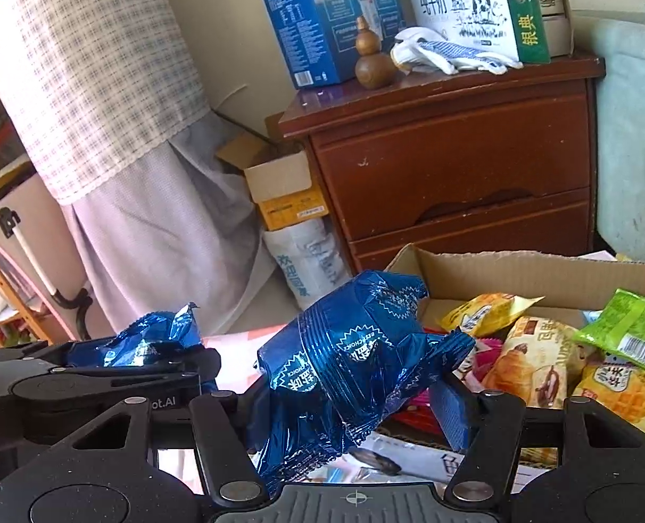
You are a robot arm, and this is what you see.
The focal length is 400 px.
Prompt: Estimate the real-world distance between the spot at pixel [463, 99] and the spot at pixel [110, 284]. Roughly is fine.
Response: Around 69 cm.

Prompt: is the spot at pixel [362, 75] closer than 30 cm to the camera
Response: no

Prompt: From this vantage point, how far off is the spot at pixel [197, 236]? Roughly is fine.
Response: 68 cm from the camera.

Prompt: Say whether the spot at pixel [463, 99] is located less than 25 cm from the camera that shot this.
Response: no

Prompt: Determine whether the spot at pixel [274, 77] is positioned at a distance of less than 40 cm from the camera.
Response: no

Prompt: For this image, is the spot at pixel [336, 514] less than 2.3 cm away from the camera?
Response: no

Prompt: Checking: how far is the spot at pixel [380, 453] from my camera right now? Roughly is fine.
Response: Estimated at 23 cm.

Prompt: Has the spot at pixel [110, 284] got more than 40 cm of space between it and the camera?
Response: yes

